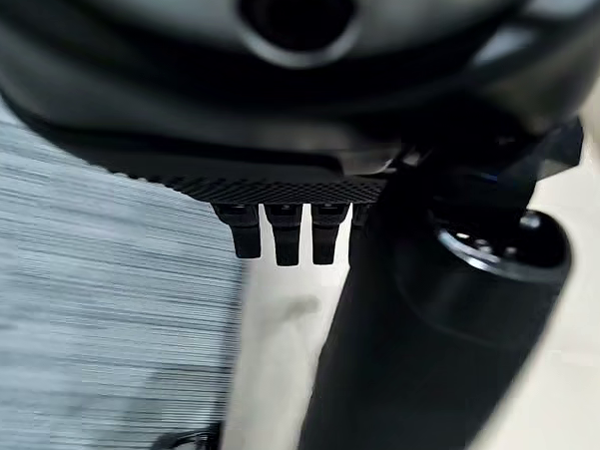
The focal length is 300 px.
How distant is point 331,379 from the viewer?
7.5 centimetres

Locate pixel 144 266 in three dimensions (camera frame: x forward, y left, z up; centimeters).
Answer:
(71.2, 35.3, -9.6)

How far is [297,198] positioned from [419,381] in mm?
55

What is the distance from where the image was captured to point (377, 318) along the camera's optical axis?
0.203 feet

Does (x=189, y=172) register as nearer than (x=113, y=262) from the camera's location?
Yes

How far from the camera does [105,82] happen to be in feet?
0.163

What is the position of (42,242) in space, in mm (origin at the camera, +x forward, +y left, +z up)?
(672, 541, -39)

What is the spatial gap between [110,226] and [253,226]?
709mm

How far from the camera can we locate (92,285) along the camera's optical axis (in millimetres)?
676

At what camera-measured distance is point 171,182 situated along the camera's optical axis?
7.4cm

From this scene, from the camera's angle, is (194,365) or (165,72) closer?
(165,72)

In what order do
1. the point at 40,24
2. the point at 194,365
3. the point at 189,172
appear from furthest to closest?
the point at 194,365, the point at 189,172, the point at 40,24

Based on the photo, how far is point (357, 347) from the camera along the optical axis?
67 mm

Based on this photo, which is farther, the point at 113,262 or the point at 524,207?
the point at 113,262

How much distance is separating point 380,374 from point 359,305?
1.8 centimetres

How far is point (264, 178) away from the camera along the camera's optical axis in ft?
0.234

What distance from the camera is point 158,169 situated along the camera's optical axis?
0.066m

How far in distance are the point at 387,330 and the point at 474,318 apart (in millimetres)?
17

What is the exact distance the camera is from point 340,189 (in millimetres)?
74

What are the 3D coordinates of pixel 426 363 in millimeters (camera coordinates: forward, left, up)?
(62, -27, -29)

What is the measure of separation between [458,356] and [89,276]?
2.597 feet

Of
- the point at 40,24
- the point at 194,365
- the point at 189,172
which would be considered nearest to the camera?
the point at 40,24

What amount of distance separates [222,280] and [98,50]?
0.723 m
